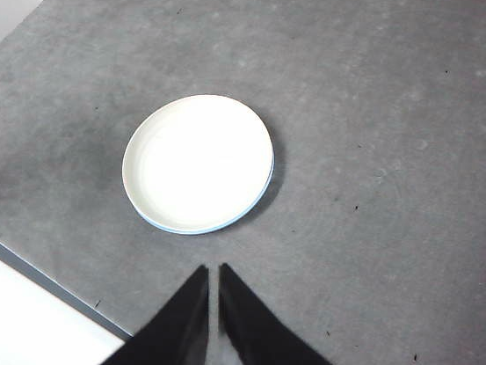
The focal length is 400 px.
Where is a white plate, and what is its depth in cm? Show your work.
Position in the image: (197, 160)
Edges: (129, 199), (266, 130)
Size in pixels = sqrt((266 - 129)**2 + (199 - 130)**2) = 153 px
Physical size ~ 20.2 cm
Depth = focal length * physical size / size in pixels = 400 * 20.2 / 153 = 52.8 cm
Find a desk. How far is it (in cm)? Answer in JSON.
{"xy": [363, 104], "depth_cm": 53.6}
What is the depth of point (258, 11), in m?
0.68
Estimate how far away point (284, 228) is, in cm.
47.3
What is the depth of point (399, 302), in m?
0.41
